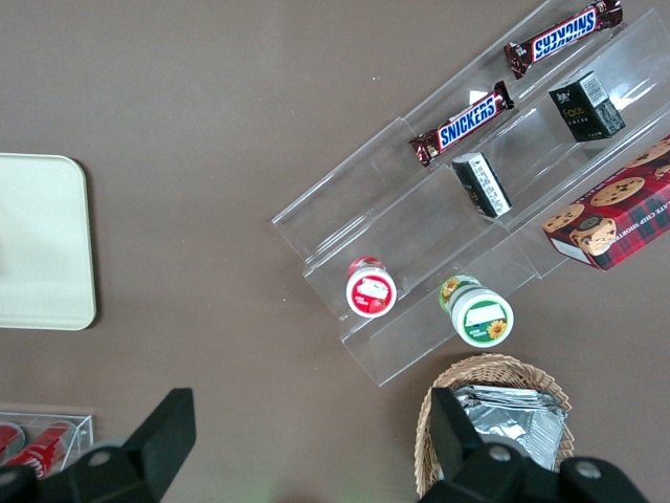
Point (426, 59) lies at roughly 546 mm from the camera.
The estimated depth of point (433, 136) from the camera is 498 mm.
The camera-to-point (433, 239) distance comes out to 596 mm.
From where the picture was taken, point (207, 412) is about 649 mm away.
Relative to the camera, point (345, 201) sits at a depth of 581 mm.
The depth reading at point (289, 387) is 635 mm.
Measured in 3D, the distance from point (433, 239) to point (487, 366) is 198 mm.
